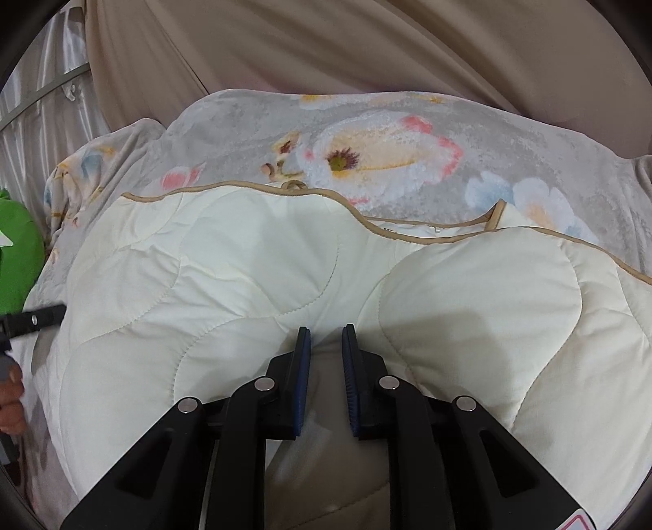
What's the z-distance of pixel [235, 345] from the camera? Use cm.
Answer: Pixel [235, 345] sits about 11.9 cm away.
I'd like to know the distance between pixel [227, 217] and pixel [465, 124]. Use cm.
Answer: 27.8 cm
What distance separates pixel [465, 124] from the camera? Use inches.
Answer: It's 8.9 in away.
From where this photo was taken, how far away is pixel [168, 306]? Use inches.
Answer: Roughly 5.2 in.
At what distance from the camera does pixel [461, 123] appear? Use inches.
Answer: Estimated at 9.0 in.
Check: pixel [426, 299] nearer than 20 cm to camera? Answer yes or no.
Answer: Yes
